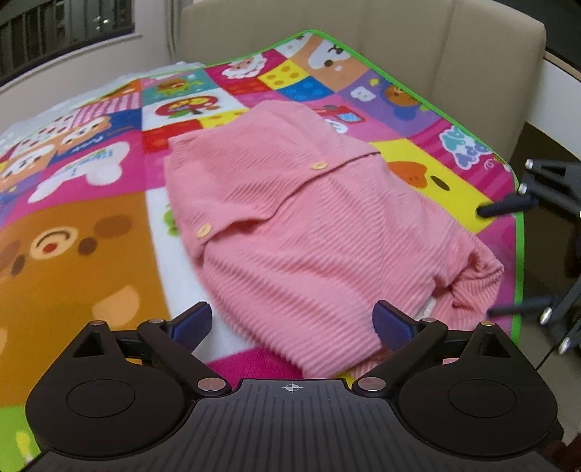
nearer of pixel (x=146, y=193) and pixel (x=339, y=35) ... Pixel (x=146, y=193)
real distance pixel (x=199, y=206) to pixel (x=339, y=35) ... 59.1 centimeters
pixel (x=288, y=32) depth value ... 60.3 centimeters
